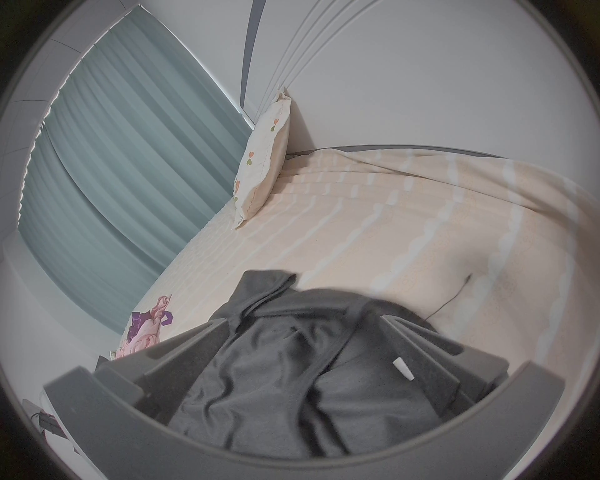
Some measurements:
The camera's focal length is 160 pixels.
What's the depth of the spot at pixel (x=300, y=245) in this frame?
The z-distance from the camera to the spot at pixel (x=300, y=245) is 10.3 in.
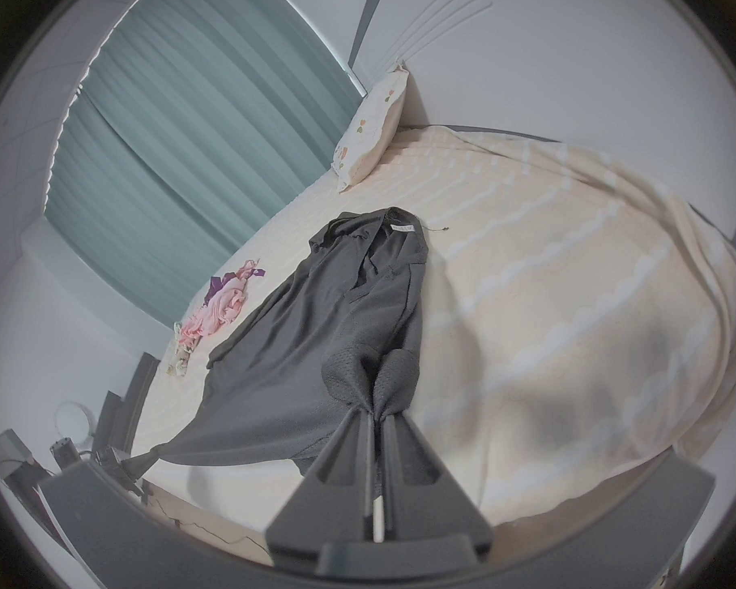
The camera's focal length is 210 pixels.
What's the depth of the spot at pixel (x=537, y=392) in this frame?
The z-distance from the camera to the spot at pixel (x=537, y=392) is 4.6 in.
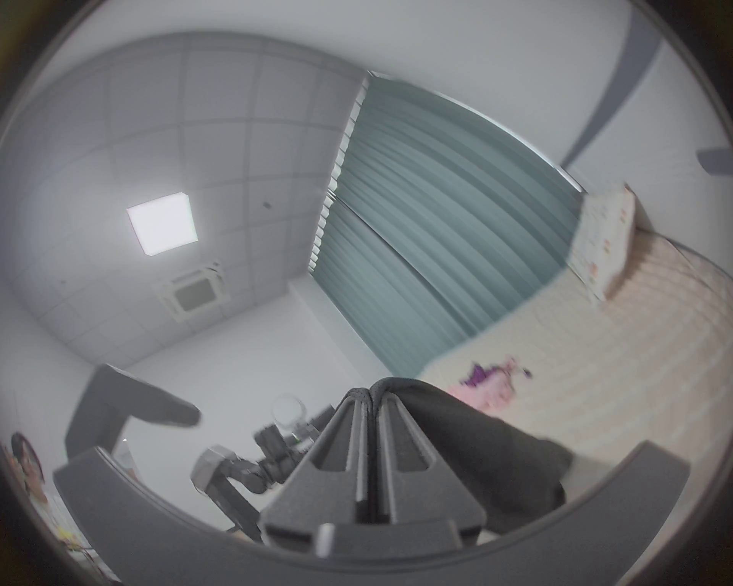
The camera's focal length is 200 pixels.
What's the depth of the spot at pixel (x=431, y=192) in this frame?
The z-distance from the camera to the spot at pixel (x=431, y=192) is 66.8 in.
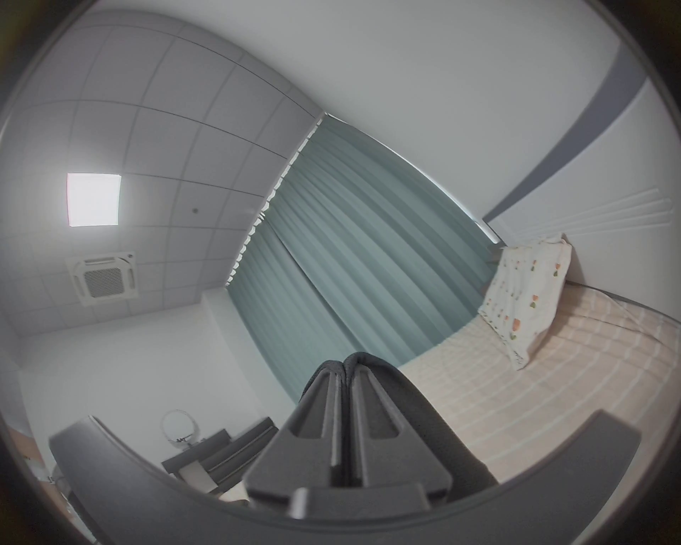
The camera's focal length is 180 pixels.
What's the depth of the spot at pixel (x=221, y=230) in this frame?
The z-distance from the camera to the spot at pixel (x=221, y=230) is 88.5 in.
